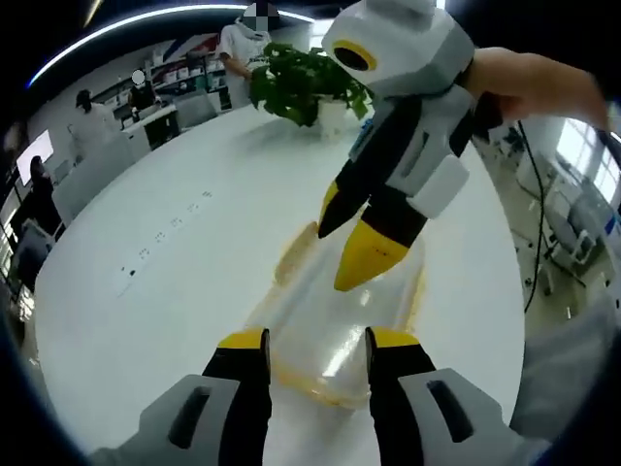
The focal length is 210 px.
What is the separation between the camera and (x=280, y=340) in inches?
7.39

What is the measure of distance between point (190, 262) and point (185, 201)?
0.545 ft

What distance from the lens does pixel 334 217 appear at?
0.170m

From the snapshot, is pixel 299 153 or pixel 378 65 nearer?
pixel 378 65

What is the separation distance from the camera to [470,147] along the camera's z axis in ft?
1.996

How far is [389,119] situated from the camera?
122mm

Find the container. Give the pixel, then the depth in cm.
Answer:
(335, 325), 19.9 cm

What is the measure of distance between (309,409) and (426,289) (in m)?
0.191

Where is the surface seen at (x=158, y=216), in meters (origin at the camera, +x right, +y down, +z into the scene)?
(-0.314, -0.031, 0.319)

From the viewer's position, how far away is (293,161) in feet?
1.430

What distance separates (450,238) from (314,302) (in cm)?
23.6

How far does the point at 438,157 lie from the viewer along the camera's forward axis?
75 millimetres

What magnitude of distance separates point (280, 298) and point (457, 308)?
218 mm

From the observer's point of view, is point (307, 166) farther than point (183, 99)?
No

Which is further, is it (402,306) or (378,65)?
(402,306)

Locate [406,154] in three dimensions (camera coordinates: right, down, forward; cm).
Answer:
(4.5, -3.9, 9.1)

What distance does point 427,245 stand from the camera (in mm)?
273

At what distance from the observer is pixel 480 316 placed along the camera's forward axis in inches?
7.40
